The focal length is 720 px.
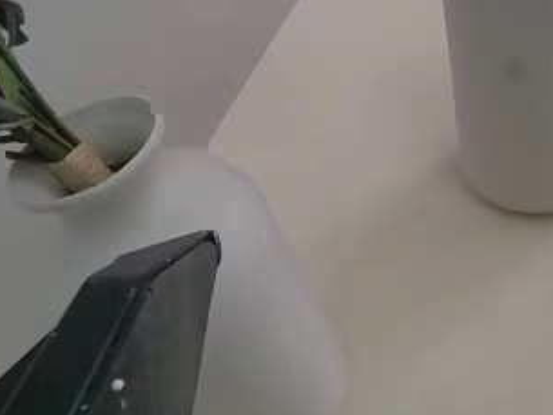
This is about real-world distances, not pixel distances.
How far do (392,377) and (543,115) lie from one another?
0.120 m

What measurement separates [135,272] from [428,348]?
22.4 centimetres

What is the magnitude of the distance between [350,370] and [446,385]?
0.042 meters

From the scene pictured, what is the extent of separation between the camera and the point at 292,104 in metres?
0.439

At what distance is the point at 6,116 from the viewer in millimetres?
193

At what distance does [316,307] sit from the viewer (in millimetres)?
273

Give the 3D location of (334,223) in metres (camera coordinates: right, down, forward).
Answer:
(0.030, 0.008, 0.356)

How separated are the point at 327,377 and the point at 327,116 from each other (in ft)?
0.613

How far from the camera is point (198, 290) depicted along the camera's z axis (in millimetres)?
97

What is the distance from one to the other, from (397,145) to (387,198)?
0.124 feet

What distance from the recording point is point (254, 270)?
0.758ft

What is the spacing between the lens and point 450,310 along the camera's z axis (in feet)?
0.968

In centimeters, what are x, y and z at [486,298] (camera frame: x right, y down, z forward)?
(8.8, 3.8, 29.2)

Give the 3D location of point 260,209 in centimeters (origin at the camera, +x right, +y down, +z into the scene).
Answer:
(-0.4, 0.1, 23.7)

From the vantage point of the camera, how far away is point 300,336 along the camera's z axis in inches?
10.04

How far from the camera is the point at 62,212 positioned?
201 mm

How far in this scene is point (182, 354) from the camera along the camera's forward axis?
0.294 feet

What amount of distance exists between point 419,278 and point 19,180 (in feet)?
0.568
